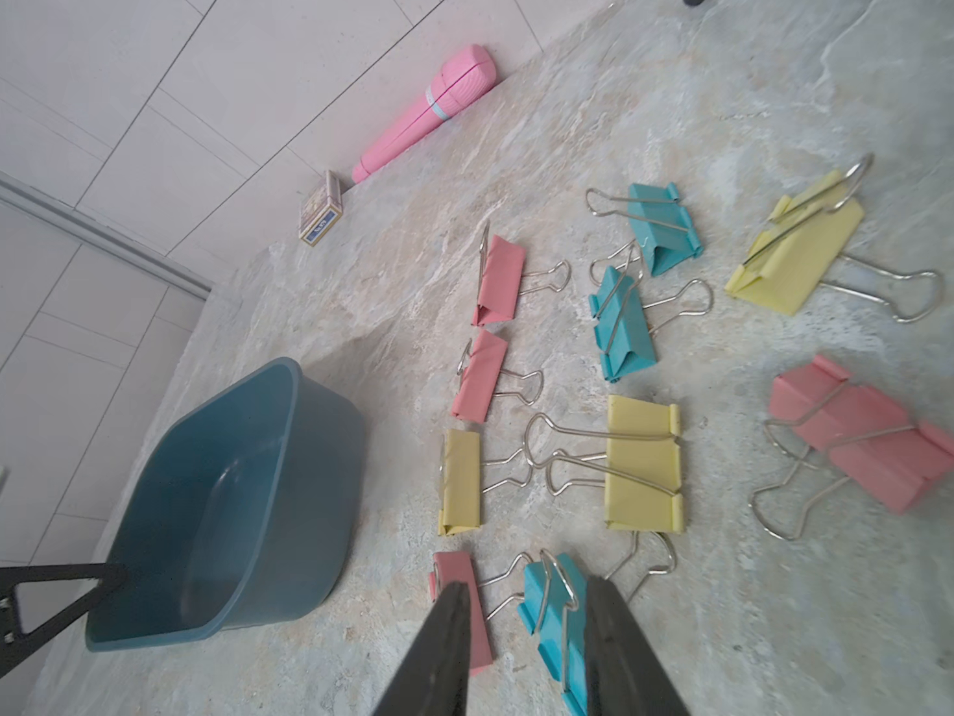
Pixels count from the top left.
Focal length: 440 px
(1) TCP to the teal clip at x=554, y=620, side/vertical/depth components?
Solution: Right 10 millimeters, then down 82 millimeters, then forward 51 millimeters
